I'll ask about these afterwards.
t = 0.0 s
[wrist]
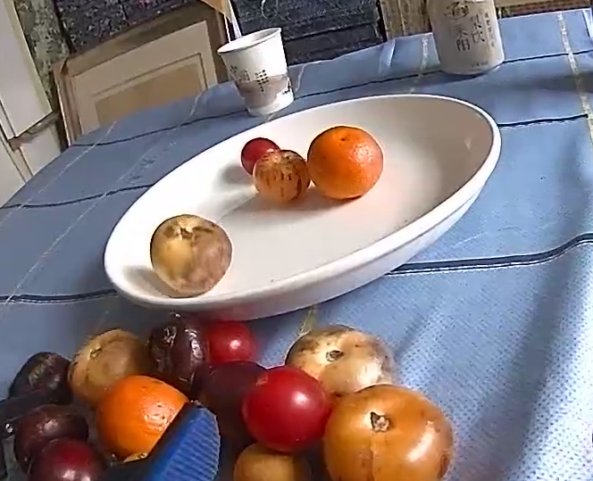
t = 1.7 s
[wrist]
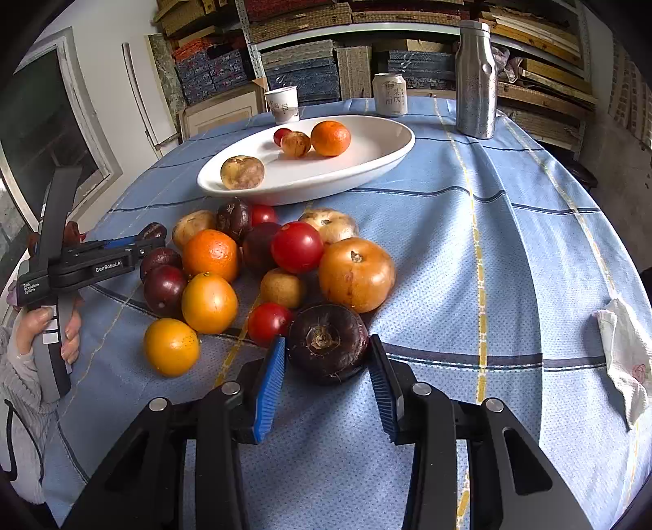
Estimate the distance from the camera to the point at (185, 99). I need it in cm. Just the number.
118.5
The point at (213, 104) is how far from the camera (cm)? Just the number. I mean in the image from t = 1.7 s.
110.5
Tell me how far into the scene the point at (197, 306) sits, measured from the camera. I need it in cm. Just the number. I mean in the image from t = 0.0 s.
24.5
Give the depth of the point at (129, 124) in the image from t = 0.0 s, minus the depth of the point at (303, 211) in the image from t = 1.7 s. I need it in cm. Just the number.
54.7
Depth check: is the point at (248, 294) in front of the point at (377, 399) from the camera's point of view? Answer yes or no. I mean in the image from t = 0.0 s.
no
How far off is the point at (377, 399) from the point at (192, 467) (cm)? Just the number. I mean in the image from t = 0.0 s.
8.7
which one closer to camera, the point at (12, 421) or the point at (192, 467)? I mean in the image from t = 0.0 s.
point at (192, 467)
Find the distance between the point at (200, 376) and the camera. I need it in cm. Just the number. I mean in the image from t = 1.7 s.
13.3
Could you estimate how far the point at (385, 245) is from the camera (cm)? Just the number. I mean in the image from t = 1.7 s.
18.4
